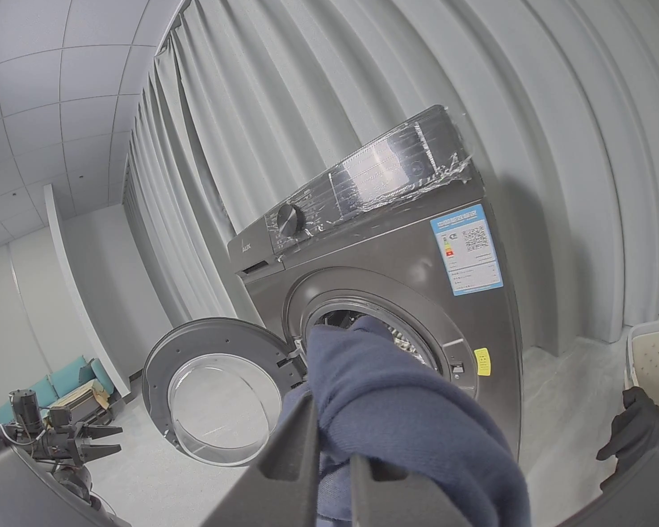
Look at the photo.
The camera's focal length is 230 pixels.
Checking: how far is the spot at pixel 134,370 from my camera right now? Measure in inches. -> Approx. 115.0 inches.
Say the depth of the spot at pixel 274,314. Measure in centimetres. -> Approx. 58.8 centimetres.
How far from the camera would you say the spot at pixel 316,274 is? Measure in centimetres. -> Approx. 44.9 centimetres.
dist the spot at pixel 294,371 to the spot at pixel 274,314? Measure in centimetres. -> Approx. 15.6 centimetres.
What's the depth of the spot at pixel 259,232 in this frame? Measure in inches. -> Approx. 19.6 inches.
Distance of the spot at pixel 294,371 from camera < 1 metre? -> Yes.
